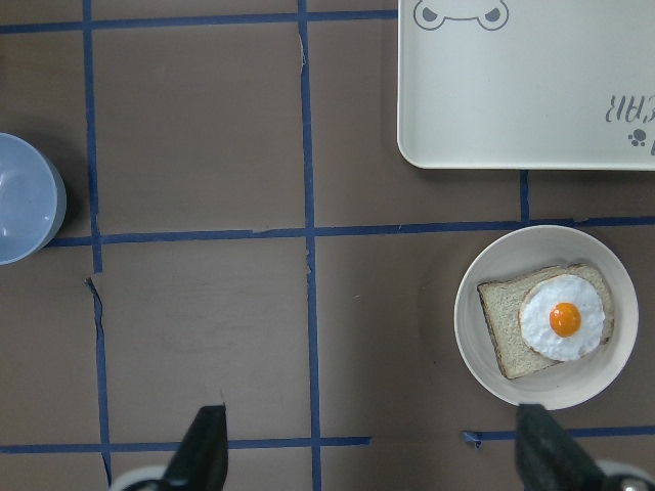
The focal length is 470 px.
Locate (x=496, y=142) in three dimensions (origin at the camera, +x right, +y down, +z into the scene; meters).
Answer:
(0.183, -0.115, 0.523)

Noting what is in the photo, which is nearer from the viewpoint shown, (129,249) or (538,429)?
(538,429)

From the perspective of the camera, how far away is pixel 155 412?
535 millimetres

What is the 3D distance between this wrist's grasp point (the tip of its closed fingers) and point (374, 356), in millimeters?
379

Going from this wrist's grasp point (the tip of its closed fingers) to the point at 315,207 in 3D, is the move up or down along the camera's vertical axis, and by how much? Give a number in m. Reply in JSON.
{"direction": "up", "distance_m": 0.102}

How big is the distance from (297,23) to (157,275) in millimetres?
321

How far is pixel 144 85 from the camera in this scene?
525mm

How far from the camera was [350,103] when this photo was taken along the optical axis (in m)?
0.525

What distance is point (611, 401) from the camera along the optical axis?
20.90 inches

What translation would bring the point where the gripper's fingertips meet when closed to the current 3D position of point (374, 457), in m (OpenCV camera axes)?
(0.037, 0.180, 0.375)

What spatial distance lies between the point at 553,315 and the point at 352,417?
24.4 cm

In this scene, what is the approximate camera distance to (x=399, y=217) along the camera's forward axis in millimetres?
528

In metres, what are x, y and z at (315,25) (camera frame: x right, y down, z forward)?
(-0.016, -0.245, 0.523)

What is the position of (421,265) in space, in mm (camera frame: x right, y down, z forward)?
(101, 20, 529)

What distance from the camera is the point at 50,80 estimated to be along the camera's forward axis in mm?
526

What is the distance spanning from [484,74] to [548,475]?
48.2cm

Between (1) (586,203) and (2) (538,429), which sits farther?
(1) (586,203)

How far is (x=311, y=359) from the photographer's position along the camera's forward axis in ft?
1.748

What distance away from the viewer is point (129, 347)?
0.533 meters

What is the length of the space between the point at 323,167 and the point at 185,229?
169mm

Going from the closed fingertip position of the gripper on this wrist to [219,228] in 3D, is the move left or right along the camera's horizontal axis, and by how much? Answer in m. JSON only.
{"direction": "left", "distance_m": 0.136}

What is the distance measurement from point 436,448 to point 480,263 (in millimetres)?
215

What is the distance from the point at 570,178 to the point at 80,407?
606 mm

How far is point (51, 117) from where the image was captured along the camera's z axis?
1.728 feet
